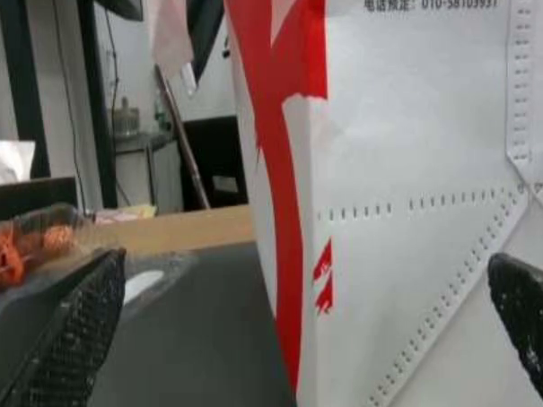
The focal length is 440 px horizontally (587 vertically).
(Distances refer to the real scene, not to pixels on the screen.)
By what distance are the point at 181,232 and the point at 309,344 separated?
0.531 m

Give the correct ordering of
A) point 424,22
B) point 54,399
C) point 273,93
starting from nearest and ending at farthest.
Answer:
point 54,399, point 424,22, point 273,93

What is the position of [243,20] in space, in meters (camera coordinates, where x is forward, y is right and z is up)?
(0.241, -0.015, 0.075)

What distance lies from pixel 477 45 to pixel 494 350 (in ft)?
0.301

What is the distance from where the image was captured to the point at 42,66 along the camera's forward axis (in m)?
1.072

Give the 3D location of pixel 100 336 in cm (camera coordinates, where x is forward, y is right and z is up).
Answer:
(10.5, -4.2, -2.5)

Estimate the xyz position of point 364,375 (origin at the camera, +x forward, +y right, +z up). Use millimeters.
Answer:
(171, 37, -52)

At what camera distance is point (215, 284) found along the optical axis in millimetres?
450

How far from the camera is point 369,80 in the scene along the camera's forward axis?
0.527 feet

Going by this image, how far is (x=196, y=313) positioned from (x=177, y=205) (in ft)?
7.553

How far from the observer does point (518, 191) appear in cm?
17.1

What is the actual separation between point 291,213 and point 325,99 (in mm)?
48

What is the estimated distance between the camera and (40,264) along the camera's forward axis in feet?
1.852

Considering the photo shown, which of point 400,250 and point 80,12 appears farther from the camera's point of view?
point 80,12

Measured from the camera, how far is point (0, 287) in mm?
485

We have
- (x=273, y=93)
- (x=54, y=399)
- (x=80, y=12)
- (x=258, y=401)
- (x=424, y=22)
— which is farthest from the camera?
(x=80, y=12)

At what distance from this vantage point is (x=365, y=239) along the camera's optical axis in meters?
0.166

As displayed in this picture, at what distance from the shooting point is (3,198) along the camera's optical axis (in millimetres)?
682

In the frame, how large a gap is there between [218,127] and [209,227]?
207.9 centimetres

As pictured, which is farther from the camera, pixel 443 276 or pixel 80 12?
pixel 80 12

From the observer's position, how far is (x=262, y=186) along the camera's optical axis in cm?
24.4

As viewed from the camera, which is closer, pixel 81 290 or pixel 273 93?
pixel 81 290

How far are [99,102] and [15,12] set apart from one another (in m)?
0.543
